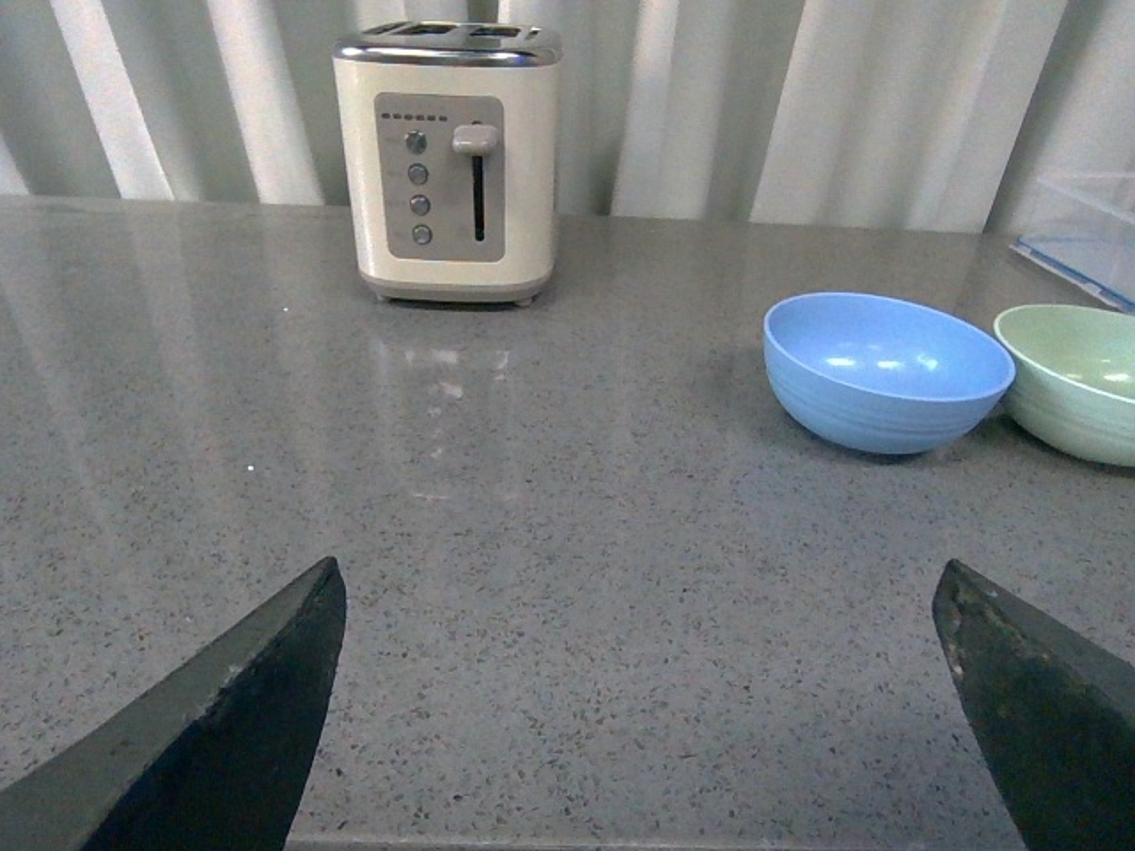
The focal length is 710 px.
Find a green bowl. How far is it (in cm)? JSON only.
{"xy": [1070, 394], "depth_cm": 36.5}
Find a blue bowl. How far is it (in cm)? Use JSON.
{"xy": [889, 376], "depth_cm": 43.8}
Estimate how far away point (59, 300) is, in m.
0.541
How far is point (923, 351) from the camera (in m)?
0.434
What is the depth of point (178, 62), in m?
0.719
